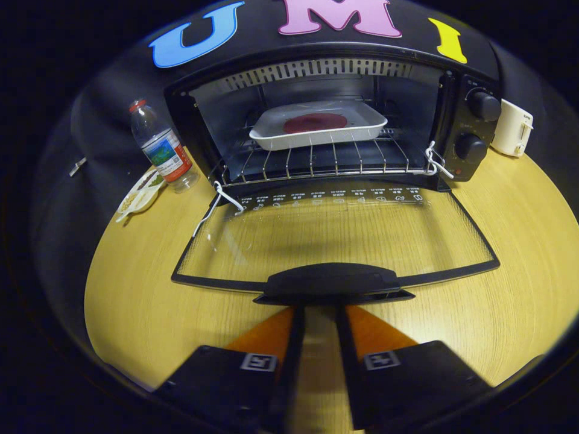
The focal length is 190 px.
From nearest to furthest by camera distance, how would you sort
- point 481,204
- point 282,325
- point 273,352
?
1. point 273,352
2. point 282,325
3. point 481,204

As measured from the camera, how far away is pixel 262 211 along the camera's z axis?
22.6 cm

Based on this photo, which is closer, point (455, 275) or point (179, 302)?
point (455, 275)

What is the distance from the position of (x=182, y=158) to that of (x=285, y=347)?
334mm

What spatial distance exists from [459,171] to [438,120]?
8.7cm

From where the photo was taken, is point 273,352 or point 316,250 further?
point 316,250

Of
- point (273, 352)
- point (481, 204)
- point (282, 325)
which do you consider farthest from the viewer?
point (481, 204)

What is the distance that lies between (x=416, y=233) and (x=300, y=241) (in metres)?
0.12

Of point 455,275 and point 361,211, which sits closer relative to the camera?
point 455,275

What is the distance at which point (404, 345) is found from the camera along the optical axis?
62 millimetres

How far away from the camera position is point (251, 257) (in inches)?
7.40

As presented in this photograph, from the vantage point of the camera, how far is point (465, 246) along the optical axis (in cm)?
14.0

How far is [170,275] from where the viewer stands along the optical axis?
0.19m

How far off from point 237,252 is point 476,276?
258 millimetres

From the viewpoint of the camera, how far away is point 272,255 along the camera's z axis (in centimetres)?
18.6

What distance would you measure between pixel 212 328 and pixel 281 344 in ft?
0.35

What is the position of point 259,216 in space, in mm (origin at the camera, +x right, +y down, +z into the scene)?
(-35, -1, 223)

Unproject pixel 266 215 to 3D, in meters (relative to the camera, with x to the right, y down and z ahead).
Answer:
(-0.027, -0.002, 0.222)

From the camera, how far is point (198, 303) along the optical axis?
0.545ft

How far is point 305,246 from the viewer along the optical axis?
0.18 metres

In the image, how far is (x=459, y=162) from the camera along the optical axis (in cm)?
15.6

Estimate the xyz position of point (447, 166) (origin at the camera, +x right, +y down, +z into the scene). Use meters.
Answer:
(0.185, -0.073, 0.167)

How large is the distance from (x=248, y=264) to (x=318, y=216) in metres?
0.09
